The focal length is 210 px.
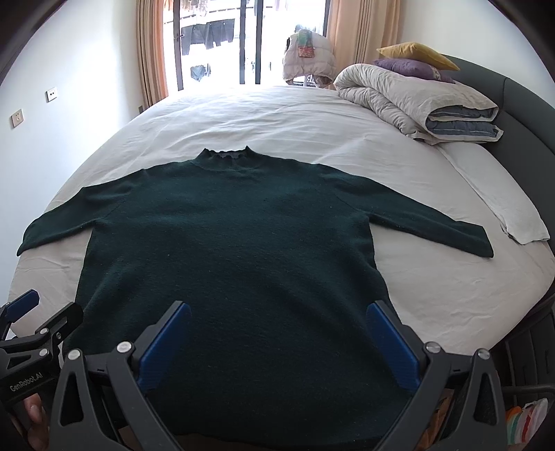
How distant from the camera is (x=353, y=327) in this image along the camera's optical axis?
0.688ft

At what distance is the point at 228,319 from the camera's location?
0.703 ft

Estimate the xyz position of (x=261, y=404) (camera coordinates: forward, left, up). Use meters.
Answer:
(0.157, 0.015, -0.154)

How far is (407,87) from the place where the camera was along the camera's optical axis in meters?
0.654

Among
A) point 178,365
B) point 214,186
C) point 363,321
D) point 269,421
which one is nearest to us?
point 269,421

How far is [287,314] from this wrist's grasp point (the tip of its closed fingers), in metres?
0.104

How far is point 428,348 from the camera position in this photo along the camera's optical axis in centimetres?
6.2

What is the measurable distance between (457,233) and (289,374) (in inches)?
16.13

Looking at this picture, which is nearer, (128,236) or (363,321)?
(363,321)

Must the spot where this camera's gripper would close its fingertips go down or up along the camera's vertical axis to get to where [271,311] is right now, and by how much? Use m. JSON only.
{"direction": "down", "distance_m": 0.041}

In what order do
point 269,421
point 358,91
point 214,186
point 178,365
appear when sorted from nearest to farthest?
point 269,421 → point 178,365 → point 214,186 → point 358,91

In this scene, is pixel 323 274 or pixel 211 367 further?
pixel 323 274

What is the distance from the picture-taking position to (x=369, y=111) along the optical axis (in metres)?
0.973

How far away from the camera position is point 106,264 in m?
0.245

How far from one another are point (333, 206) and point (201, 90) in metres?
1.249

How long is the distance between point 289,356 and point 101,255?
31.3cm

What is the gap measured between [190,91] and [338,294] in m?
1.433

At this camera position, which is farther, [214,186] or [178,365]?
[214,186]

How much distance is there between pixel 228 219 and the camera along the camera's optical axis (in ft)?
1.043

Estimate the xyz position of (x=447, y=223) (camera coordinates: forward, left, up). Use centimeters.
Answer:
(35.5, -36.9, 3.5)

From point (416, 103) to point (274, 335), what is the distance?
1.007 meters

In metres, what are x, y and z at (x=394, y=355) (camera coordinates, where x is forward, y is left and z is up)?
(0.075, -0.052, -0.051)

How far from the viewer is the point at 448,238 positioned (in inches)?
12.58

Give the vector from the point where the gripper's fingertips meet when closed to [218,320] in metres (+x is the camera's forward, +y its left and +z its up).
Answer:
(0.083, 0.064, -0.050)

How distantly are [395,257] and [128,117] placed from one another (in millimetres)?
2535

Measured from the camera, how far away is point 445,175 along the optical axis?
54.6 centimetres

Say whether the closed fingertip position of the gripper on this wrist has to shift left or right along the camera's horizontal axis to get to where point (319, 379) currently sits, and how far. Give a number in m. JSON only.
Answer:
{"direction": "right", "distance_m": 0.041}
